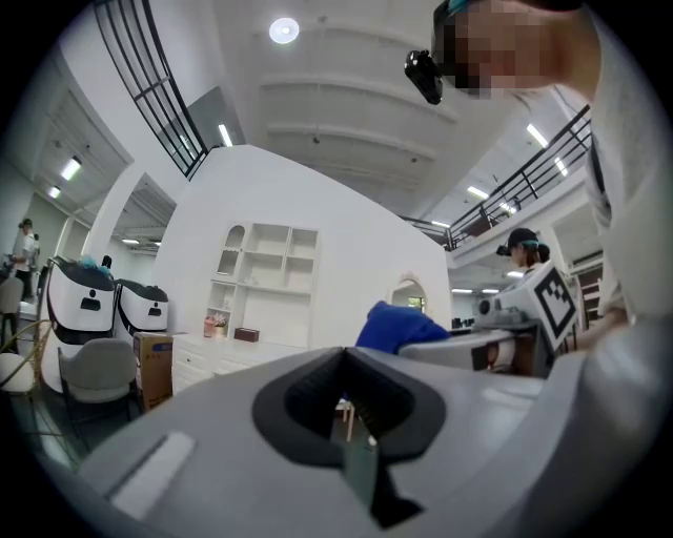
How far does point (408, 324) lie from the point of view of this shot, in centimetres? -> That's 13.8 centimetres.
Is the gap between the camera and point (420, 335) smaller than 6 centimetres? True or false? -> False
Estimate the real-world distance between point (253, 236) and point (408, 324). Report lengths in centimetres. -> It comes to 175.5 centimetres.
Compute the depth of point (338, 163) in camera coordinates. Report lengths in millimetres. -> 5000 millimetres.
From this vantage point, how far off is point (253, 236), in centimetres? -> Depth: 153.4 centimetres.
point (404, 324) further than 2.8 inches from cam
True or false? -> True
